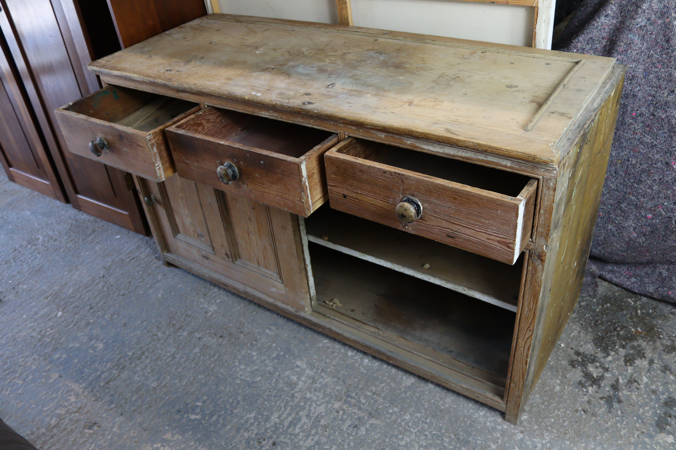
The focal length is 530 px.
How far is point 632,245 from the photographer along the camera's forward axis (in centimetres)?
187

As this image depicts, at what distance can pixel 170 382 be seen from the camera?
1737mm

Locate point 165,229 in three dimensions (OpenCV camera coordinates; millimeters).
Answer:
(-679, 17, 2088)

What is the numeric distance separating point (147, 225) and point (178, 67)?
1.02 m

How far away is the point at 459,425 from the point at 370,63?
1074mm

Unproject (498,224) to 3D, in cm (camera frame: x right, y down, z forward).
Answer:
(32, 0, 106)

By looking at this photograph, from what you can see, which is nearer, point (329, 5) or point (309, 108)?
point (309, 108)

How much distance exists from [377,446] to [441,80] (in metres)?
1.02

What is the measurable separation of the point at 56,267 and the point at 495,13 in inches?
79.1

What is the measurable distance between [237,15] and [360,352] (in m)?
1.36

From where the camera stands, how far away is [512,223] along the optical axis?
104cm

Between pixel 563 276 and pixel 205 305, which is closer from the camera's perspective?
pixel 563 276

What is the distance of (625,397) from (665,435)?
14cm

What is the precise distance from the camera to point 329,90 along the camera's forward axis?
4.53ft

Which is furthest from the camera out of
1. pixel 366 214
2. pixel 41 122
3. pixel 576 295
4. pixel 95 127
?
pixel 41 122

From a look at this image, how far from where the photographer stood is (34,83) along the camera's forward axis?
2.29 metres

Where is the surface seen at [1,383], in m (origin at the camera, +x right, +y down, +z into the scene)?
(-1.13, 0.53, 1.78)

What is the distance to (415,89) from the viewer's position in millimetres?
1339

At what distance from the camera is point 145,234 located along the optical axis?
245cm

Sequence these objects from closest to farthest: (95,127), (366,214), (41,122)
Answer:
(366,214), (95,127), (41,122)

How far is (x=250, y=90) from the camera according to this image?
143 centimetres

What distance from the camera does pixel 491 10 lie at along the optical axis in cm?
161
